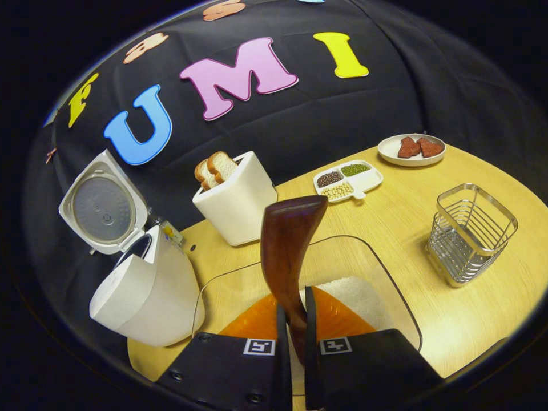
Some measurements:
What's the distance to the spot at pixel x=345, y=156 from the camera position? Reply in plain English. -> 65.6 cm or so.
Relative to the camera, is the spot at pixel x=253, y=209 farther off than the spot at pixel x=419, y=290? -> yes
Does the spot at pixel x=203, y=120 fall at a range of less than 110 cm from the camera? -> yes
